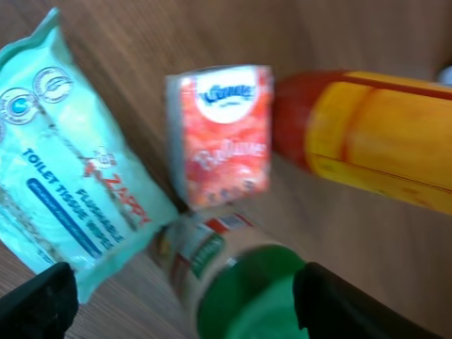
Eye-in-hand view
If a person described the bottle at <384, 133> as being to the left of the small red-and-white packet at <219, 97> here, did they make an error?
Yes.
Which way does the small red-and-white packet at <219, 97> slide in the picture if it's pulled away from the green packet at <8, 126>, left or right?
Right.
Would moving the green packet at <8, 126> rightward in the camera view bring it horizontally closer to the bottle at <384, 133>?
Yes.
